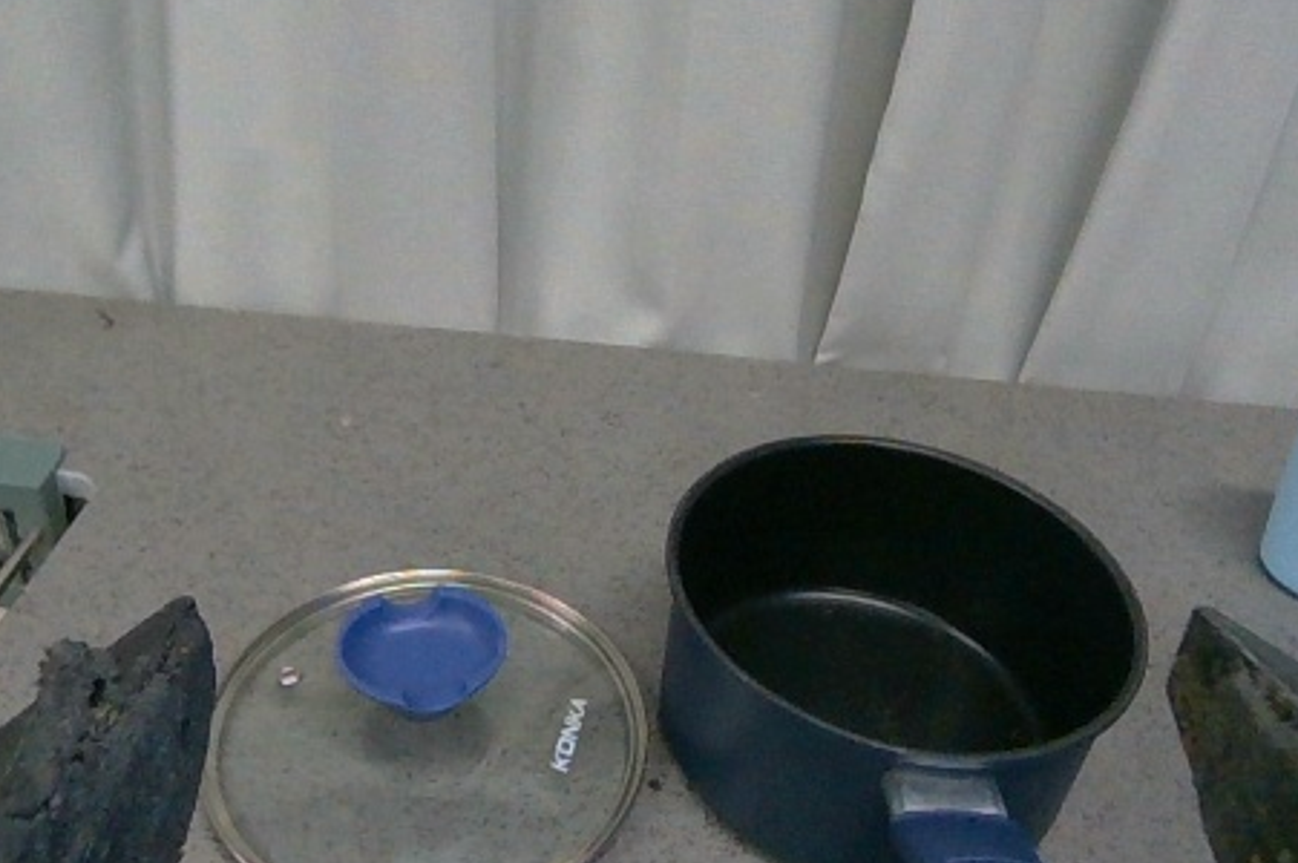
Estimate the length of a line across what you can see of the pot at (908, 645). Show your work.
Actual size ≈ 13.5 cm
Edge pixels: (682, 767), (1074, 772)
Size in pixels = √((1074 − 682)² + (772 − 767)²) = 392 px
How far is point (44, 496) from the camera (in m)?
0.58
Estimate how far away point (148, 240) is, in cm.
72.2
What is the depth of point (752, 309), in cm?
69.9
